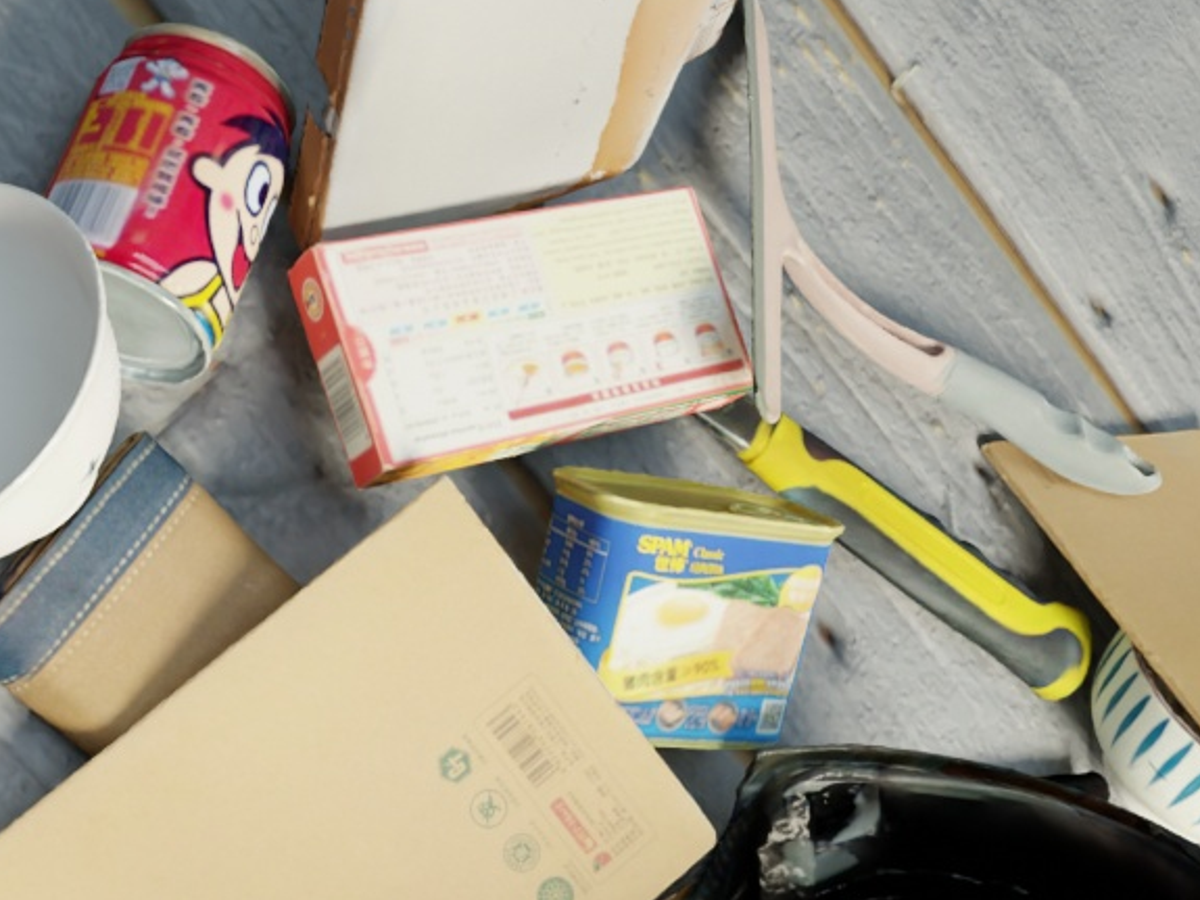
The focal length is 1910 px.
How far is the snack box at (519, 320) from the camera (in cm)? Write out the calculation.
Edges: (317, 376), (724, 282)
Real span ≈ 14.1 cm
Span in the image = sqrt((724 - 317)^2 + (376 - 282)^2) = 418 px
Depth = focal length * real span / span in the image = 1910 * 14.1 / 418 = 64.4 cm
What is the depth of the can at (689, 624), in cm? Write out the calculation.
Edges: (537, 591), (819, 591)
Real span ≈ 9.7 cm
Span in the image = 819 - 537 = 282 px
Depth = focal length * real span / span in the image = 1910 * 9.7 / 282 = 65.7 cm
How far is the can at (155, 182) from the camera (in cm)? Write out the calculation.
Edges: (258, 56), (126, 379)
Real span ≈ 10.8 cm
Span in the image = sqrt((258 - 126)^2 + (379 - 56)^2) = 349 px
Depth = focal length * real span / span in the image = 1910 * 10.8 / 349 = 59.1 cm
